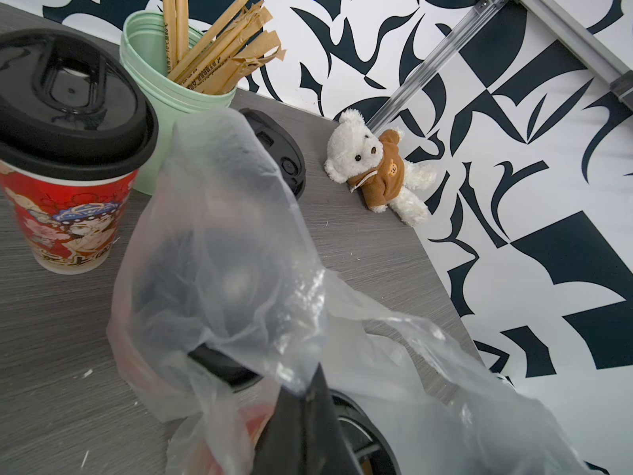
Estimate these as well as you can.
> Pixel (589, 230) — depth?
roughly 55.7 centimeters
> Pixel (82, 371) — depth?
roughly 21.5 centimeters
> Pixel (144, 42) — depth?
roughly 25.1 centimeters
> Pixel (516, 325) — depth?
roughly 65.2 centimeters
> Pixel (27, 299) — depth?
roughly 21.1 centimeters
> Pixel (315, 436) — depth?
roughly 6.7 centimeters
